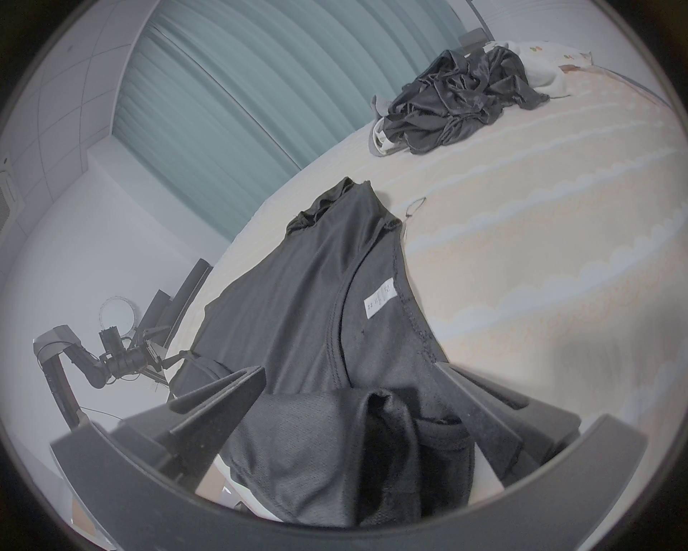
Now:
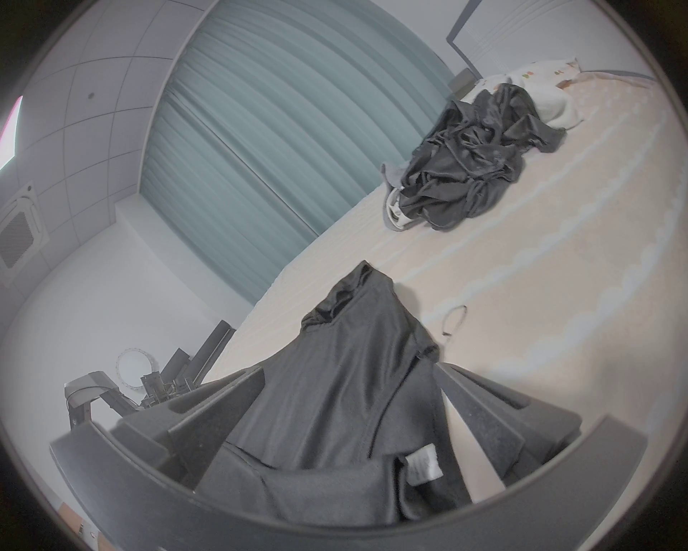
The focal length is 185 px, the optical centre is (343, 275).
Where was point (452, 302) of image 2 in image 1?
[416, 197]
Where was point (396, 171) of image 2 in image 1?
[386, 103]
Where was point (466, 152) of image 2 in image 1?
[450, 94]
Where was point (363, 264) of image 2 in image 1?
[346, 179]
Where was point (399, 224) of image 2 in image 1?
[382, 149]
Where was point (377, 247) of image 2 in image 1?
[360, 169]
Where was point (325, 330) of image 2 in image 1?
[308, 231]
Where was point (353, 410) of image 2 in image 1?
[331, 275]
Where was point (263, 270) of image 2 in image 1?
[243, 206]
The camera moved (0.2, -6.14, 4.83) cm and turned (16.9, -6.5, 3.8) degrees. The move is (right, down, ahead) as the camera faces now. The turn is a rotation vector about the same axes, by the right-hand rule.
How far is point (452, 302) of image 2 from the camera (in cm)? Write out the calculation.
Same point in image 1: (416, 197)
Lens distortion: too large to triangulate
Estimated depth ≈ 15.6 cm
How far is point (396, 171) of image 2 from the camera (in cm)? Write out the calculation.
Same point in image 1: (386, 103)
Lens distortion: too large to triangulate
Estimated depth ≈ 32.1 cm
